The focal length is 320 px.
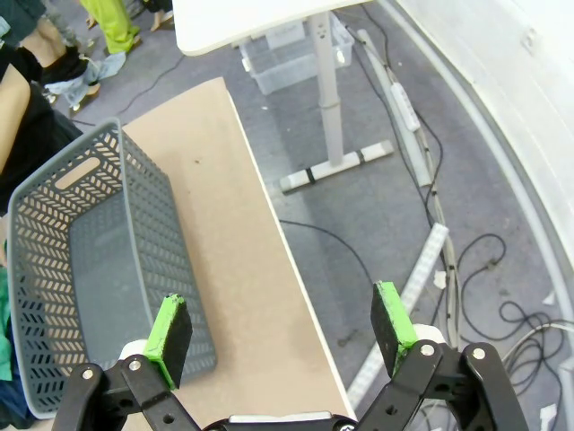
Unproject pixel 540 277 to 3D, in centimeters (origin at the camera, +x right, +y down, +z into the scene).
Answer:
(103.9, 22.3, 103.4)

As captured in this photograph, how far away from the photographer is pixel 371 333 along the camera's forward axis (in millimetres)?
1148

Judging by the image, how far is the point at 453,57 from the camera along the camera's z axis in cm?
130.8

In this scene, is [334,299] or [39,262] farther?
[334,299]

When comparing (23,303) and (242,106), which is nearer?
(23,303)

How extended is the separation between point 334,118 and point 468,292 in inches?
32.14

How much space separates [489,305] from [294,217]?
2.852 feet

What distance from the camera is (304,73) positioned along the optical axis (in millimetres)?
1494

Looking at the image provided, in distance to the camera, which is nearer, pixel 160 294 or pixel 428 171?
pixel 160 294

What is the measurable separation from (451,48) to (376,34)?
0.453m

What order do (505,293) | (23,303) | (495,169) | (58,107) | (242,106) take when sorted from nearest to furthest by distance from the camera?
(23,303)
(505,293)
(495,169)
(242,106)
(58,107)

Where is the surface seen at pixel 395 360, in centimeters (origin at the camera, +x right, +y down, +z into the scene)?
(3.5, 4.4, 9.5)

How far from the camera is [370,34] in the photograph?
1565 millimetres

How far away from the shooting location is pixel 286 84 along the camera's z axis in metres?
1.546

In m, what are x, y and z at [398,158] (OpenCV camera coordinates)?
(0.482, -0.278, 1.330)

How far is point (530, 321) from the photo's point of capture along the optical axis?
0.993 metres

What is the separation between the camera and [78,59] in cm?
167.4

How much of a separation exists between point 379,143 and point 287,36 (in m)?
0.823

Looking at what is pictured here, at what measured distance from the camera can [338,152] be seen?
122.7 cm

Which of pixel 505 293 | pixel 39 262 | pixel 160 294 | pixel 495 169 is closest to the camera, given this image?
pixel 160 294

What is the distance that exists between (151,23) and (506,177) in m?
2.525

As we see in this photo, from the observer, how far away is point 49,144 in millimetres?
600

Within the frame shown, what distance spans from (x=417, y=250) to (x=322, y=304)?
0.425m
